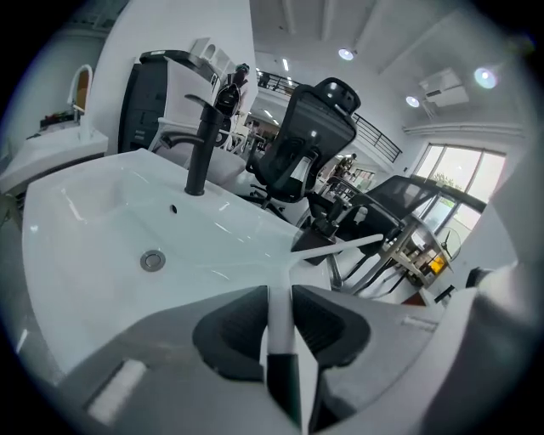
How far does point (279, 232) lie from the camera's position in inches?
11.05

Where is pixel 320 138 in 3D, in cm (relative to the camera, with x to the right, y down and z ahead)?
(28.1, -49.8, 69.1)

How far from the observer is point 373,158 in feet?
13.572

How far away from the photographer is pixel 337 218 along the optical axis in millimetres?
217

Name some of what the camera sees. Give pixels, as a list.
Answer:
- squeegee [340, 247]

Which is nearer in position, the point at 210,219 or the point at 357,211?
the point at 210,219

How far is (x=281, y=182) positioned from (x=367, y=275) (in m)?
0.839

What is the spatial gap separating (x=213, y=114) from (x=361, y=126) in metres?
6.070

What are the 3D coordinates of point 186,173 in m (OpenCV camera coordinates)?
(-0.242, -0.126, 0.302)

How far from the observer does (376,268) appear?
664mm

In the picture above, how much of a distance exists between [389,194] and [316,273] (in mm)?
894

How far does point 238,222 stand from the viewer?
25.7 centimetres

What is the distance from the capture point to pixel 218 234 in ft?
0.693

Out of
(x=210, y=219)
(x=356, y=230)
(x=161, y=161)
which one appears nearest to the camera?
(x=210, y=219)

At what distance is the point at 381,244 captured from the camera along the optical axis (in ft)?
2.074

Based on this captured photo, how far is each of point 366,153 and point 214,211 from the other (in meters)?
6.025

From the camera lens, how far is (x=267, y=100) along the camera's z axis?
157.07 inches

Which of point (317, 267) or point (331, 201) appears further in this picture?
point (331, 201)
